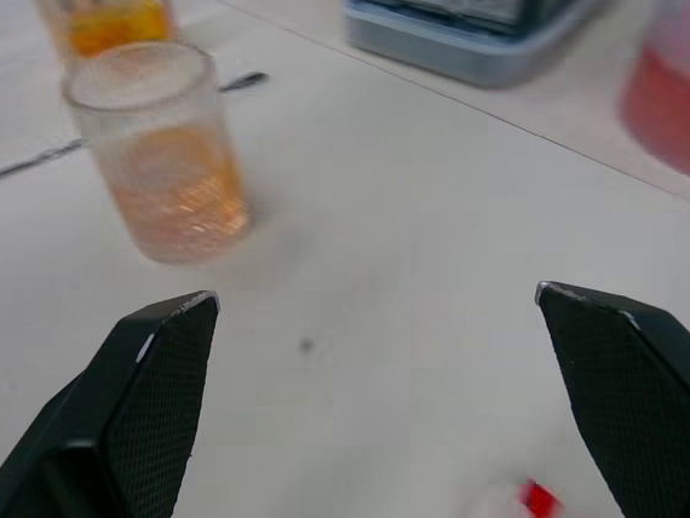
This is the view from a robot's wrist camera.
[request] Could you estimate how far the cap at (x=521, y=513) is from the camera? Report lengths in mm. Just the number.
[reply] 169
[request] What depth does the camera see the spot at pixel (x=394, y=36) at? Report lengths in mm. Just the number.
[reply] 397
[request] How far back from the lens is the spot at pixel (x=561, y=316)? Report lengths in mm. Just the number.
[reply] 95
[request] Compare the depth of the spot at pixel (x=127, y=383) and the spot at pixel (x=195, y=413); which is closer to the camera?
[reply] spot at pixel (x=127, y=383)
[request] What's the 3D distance the spot at pixel (x=127, y=383) to the cap at (x=521, y=513)? Report lengths in mm. Just the number.
[reply] 160
[request] Please determine how far apart the spot at pixel (x=614, y=327) and the spot at pixel (x=394, y=36) are. Report lengths in mm. Just the number.
[reply] 376
